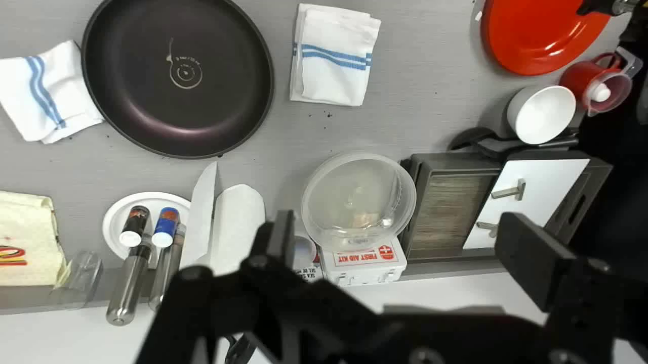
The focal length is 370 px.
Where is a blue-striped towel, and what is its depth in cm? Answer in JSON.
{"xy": [53, 96], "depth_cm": 64.1}
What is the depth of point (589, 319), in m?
0.087
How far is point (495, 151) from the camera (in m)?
0.806
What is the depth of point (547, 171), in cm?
82.1
